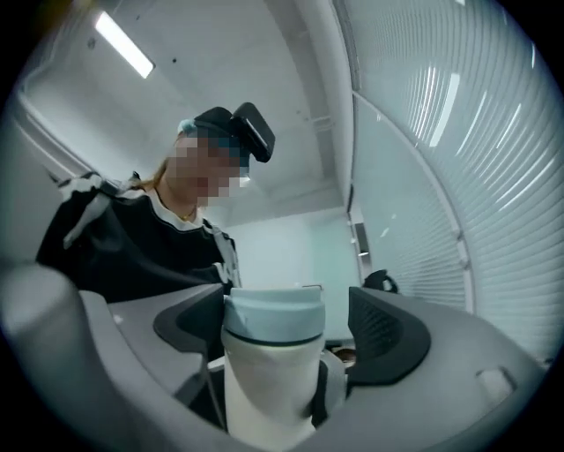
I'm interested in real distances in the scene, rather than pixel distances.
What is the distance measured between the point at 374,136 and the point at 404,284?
40.16 inches

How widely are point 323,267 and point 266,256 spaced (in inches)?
44.67

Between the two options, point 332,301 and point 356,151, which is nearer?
point 356,151

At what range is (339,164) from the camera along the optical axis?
2130 mm

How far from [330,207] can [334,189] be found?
0.46m

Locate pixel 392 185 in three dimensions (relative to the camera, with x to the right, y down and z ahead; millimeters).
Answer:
(672, -247, 695)

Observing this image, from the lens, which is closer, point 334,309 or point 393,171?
point 393,171

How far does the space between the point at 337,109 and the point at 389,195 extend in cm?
131.1

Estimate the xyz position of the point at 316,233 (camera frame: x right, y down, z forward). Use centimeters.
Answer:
(57.9, 16.1, 246.8)

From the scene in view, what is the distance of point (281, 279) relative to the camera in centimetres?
236.6

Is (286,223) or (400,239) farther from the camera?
(286,223)

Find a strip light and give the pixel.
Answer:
(122, 44)

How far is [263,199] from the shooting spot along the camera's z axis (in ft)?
10.66

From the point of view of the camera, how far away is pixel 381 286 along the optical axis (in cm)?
55.7

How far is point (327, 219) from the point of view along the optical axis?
2508 mm

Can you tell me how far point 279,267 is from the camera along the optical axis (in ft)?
8.07

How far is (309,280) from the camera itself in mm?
2193

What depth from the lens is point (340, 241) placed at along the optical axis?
2.27 metres
